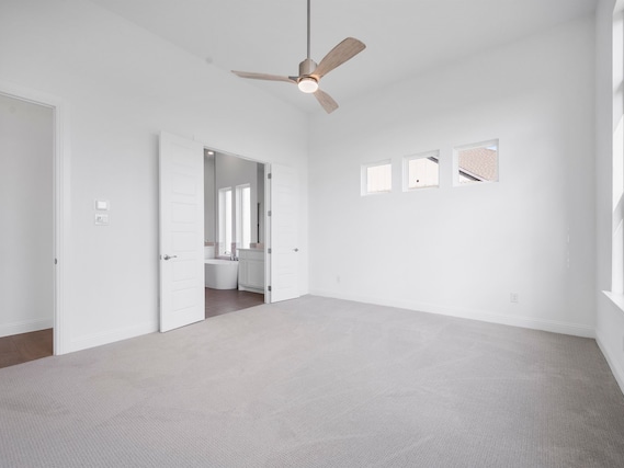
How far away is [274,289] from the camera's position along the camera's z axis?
17.3 feet

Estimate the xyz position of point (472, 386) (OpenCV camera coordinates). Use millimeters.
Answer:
(1233, 1170, 2274)

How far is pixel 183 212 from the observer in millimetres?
3932

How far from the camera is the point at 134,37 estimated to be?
11.7ft

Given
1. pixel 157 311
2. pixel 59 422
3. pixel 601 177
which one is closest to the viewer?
pixel 59 422

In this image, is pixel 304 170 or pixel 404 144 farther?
pixel 304 170

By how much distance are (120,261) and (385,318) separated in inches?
132

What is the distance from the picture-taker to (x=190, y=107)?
163 inches

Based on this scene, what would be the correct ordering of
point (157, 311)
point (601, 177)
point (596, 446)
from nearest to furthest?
point (596, 446)
point (601, 177)
point (157, 311)

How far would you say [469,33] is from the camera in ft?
11.8

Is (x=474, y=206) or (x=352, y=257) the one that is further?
(x=352, y=257)

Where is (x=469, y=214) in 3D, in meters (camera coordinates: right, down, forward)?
(2.17, -0.27, 4.06)

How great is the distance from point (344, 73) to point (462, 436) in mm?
4603

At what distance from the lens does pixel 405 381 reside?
2.36 metres

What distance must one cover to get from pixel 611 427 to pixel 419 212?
3175 mm

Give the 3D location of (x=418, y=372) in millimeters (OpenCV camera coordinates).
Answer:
(905, 1169, 2526)

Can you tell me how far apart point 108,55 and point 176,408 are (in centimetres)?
361

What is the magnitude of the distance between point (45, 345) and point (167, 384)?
1934 mm

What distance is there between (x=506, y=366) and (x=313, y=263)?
12.4ft

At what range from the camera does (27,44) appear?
2.87 metres

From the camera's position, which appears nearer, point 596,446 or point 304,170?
point 596,446

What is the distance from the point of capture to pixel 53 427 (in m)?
1.86

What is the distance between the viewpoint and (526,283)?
11.9 ft
